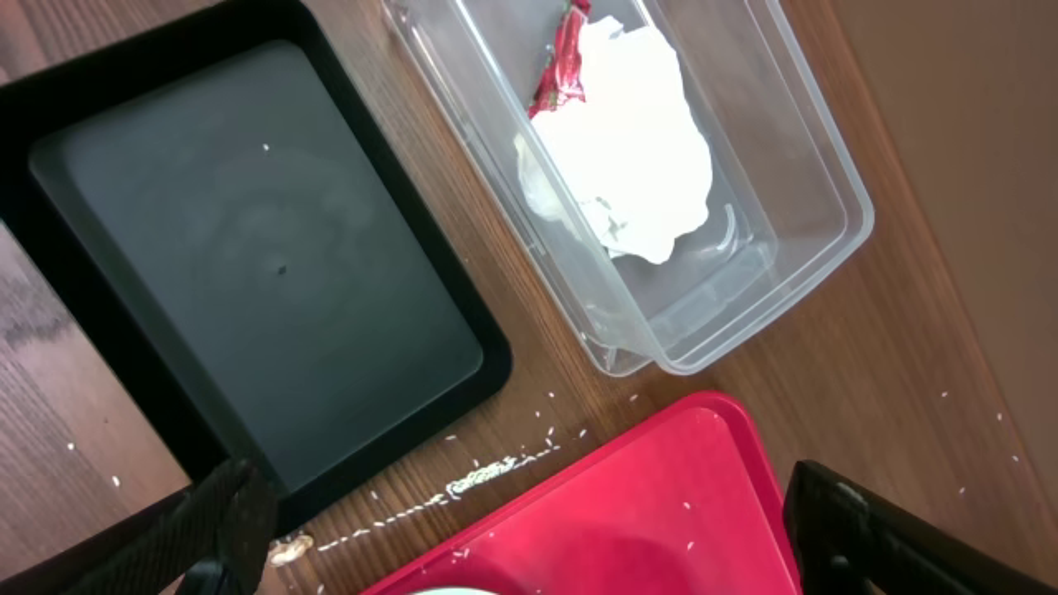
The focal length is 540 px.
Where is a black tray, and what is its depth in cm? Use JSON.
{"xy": [215, 214], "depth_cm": 32.1}
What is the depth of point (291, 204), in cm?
33.4
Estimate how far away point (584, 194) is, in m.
0.37
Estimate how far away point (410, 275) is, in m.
0.35
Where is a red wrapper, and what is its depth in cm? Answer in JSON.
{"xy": [559, 88], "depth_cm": 36.2}
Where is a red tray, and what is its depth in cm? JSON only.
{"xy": [655, 519], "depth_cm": 40.6}
